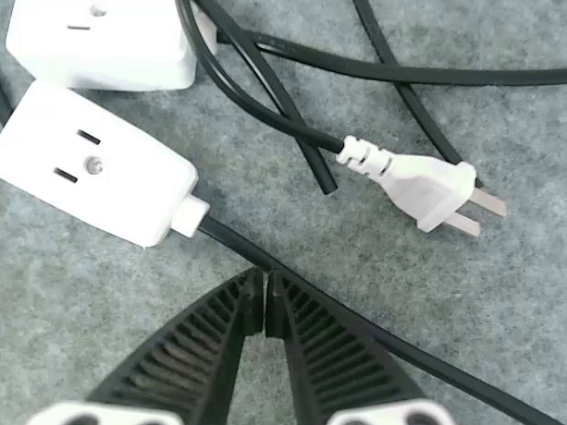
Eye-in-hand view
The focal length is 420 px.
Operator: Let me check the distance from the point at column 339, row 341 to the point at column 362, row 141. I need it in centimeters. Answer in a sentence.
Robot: The point at column 362, row 141 lies at a distance from the point at column 339, row 341 of about 5.9 cm.
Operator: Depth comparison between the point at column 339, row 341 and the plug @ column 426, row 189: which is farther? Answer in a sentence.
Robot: In this photo, of the point at column 339, row 341 and the plug @ column 426, row 189, the more distant one is the plug @ column 426, row 189.
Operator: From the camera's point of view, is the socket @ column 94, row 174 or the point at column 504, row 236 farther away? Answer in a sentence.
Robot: Between the point at column 504, row 236 and the socket @ column 94, row 174, the object deeper in the scene is the point at column 504, row 236.
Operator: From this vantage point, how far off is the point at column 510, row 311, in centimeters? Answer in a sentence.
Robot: The point at column 510, row 311 has a depth from the camera of 13.9 cm.
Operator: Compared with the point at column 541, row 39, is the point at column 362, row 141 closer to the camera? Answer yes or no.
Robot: Yes.
